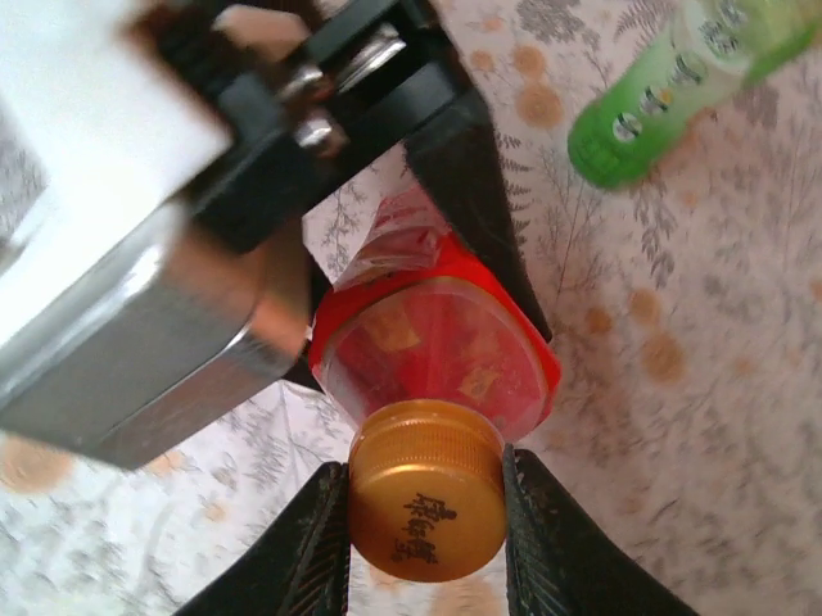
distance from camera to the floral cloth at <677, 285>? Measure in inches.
Roughly 14.9in.
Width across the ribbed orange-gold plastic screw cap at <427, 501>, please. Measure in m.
Best guess: 0.027m.
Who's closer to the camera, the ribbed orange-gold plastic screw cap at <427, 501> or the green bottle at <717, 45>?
The ribbed orange-gold plastic screw cap, by the look of it.
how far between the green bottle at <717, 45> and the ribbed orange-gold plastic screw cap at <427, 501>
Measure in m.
About 0.273m, straight-line.
